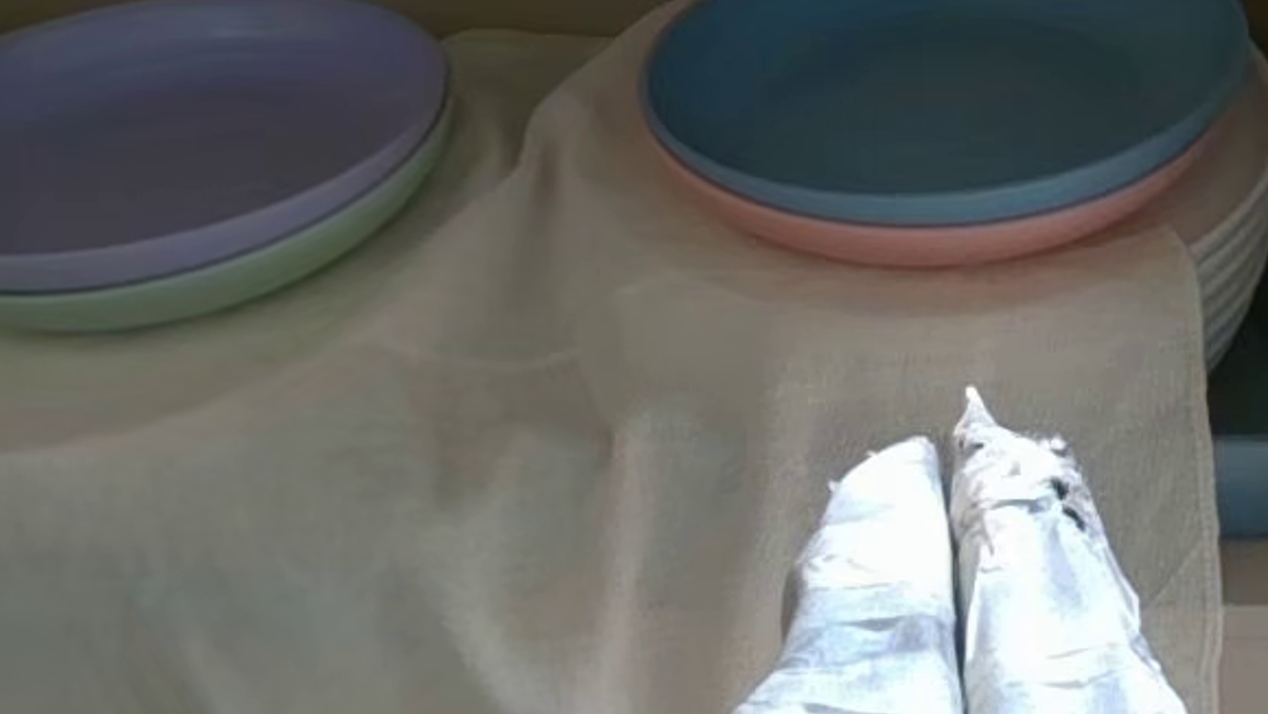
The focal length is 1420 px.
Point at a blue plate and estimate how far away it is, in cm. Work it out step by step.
Pixel: (958, 71)
Opposite edges: (647, 73), (1240, 73)
Span in the image = 1240 - 647 = 593 px
Real span ~ 18.9 cm
Distance = focal length * real span / span in the image = 1420 * 18.9 / 593 = 45.3 cm
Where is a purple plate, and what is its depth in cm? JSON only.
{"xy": [139, 136], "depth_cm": 49.4}
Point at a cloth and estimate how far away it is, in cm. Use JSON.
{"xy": [12, 669], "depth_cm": 42.0}
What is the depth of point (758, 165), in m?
0.451
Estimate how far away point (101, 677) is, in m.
0.423
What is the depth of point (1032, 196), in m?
0.390
